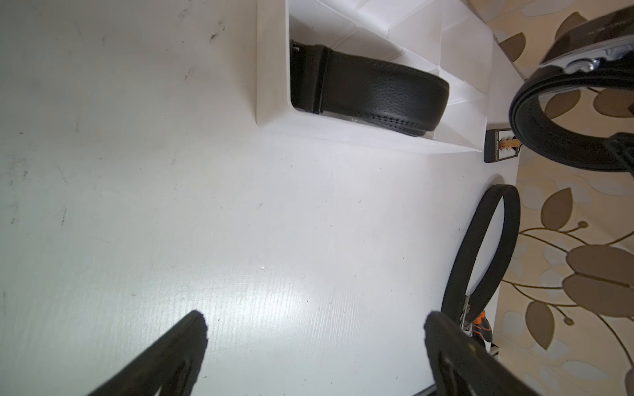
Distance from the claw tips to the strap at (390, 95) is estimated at 14.7 cm.
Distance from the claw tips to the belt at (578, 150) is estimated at 33.8 cm.
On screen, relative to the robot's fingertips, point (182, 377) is lower.
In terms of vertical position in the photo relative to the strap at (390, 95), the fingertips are further down.
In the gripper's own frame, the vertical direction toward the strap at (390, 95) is up.
